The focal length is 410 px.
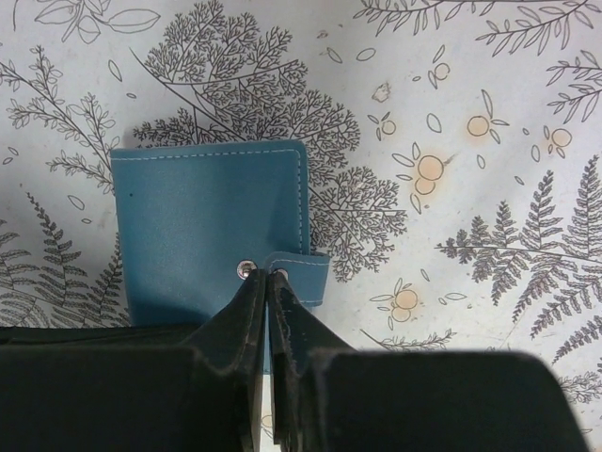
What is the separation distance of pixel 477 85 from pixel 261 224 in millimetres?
100

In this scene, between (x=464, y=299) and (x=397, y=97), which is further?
(x=464, y=299)

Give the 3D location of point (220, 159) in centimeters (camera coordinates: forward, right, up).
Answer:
(14.9, -3.0, 2.4)

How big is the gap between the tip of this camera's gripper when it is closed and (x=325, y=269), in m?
0.027

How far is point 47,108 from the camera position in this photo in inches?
6.33

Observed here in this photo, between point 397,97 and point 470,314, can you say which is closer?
point 397,97

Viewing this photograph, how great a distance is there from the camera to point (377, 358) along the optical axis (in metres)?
0.034

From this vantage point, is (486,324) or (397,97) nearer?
(397,97)

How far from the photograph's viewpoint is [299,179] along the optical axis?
15.2 cm

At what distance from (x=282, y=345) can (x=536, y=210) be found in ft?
0.473

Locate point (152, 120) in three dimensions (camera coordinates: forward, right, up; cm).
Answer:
(16.4, -6.1, 4.4)

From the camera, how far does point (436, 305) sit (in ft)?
0.622

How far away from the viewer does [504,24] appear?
15.8cm

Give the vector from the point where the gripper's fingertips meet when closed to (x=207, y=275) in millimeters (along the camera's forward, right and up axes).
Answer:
(14, -26, 0)

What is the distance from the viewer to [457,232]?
0.592 ft

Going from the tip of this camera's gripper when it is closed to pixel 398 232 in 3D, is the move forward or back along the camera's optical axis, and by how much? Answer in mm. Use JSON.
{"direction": "forward", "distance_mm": 31}

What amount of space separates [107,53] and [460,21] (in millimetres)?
137

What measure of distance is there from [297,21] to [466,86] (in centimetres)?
7.0

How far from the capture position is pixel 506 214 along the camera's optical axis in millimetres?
179

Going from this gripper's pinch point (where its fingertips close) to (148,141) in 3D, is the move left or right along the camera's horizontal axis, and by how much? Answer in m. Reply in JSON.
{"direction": "left", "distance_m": 0.051}

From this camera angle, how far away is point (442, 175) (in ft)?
0.569

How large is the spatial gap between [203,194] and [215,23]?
66 millimetres

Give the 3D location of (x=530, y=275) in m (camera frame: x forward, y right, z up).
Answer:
(0.187, 0.101, -0.022)

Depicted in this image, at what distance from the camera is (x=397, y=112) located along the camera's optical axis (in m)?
0.166

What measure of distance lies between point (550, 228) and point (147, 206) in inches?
6.62
